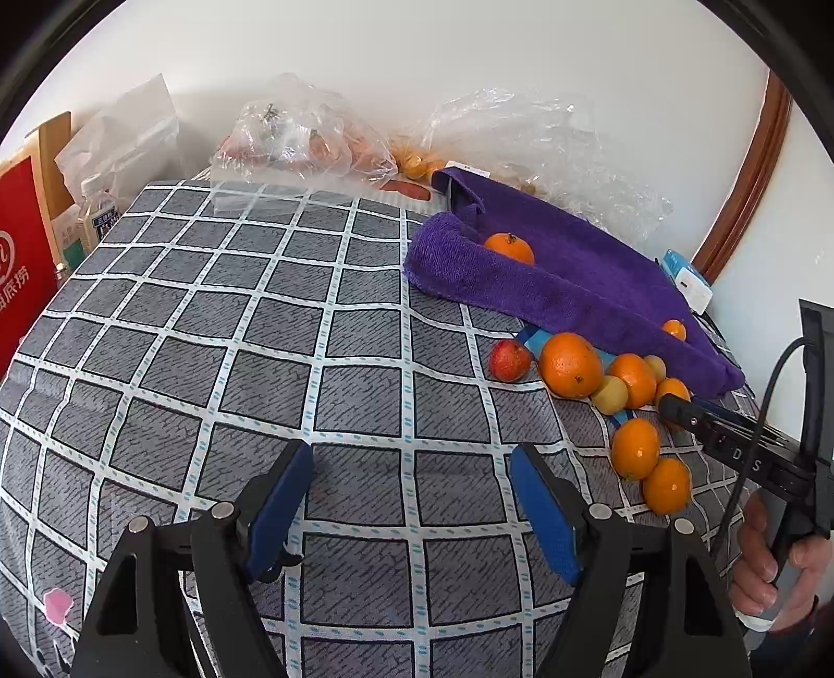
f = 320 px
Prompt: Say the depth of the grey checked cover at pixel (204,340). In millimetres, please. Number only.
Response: 134

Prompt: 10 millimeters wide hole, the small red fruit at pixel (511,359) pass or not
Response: no

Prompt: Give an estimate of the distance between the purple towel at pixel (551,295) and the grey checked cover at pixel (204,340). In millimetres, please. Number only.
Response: 207

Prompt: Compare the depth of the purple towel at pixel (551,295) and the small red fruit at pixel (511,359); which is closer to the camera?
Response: small red fruit

